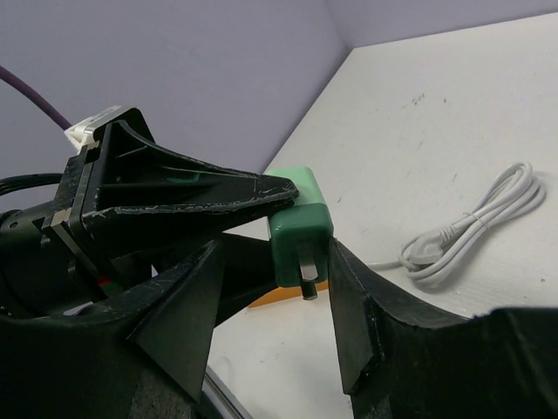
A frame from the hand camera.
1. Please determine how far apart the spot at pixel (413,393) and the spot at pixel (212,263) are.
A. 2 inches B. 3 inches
B
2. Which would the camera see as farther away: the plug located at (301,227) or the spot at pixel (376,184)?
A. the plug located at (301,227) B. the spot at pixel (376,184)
B
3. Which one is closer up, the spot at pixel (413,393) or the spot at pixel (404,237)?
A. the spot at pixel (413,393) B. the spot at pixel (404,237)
A
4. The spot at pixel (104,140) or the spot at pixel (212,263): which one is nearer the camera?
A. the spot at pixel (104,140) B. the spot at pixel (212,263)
B
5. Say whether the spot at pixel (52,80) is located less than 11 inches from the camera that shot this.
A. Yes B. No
B
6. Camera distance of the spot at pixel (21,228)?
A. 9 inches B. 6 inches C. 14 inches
B
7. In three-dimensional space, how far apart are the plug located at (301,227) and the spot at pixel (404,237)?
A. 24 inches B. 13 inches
B
